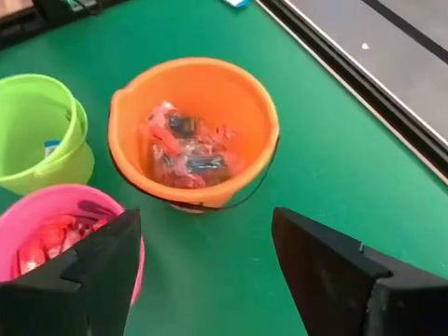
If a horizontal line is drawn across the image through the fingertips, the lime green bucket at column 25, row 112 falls above it.
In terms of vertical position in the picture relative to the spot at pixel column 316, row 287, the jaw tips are further up.
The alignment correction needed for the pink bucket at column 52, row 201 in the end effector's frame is 14.7 cm to the left and 8.5 cm down.
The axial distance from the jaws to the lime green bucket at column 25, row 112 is 31.7 cm.
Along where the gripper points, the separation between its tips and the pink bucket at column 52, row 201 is 18.5 cm.
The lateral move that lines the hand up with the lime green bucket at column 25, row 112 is 22.8 cm to the left.
